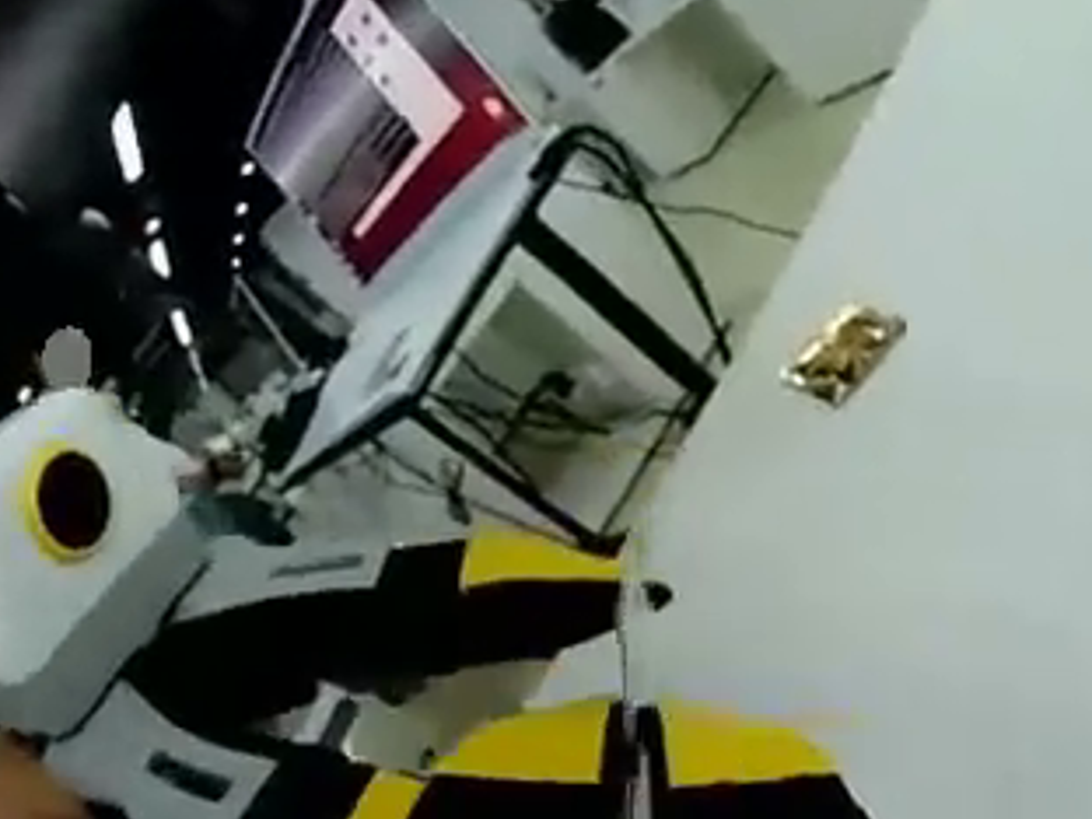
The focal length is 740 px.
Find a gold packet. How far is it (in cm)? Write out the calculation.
Location: (845, 351)
Endpoints: (802, 394), (883, 313)
Size in pixels = sqrt((883 - 802)**2 + (394 - 313)**2) = 115 px
True size ~ 6.8 cm
Distance = focal length * true size / size in pixels = 740 * 6.8 / 115 = 43.8 cm
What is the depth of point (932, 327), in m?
0.37
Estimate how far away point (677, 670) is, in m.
0.34
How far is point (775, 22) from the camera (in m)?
2.78
